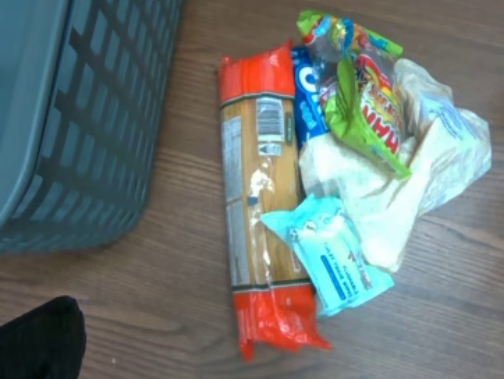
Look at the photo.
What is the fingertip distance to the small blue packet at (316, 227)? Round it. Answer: roughly 30 cm
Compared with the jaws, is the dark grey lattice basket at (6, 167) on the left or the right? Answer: left
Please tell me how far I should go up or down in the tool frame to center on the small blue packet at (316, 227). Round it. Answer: down 15 cm
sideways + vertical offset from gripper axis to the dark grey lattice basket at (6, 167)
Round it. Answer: left 15 cm, down 2 cm
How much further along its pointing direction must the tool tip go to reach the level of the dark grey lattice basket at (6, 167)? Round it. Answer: roughly 12 cm
